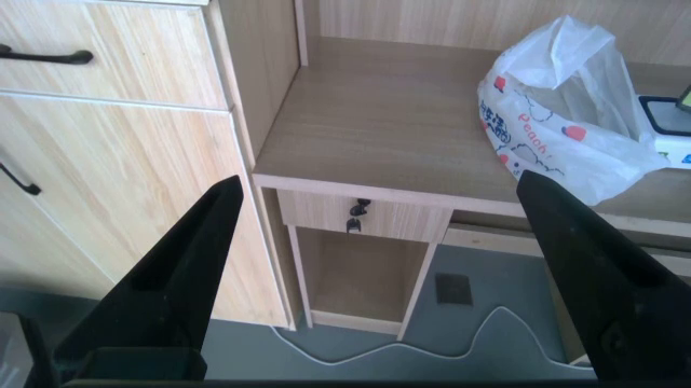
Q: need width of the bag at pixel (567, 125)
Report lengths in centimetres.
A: 23.2
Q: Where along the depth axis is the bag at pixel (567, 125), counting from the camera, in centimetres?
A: 46.8
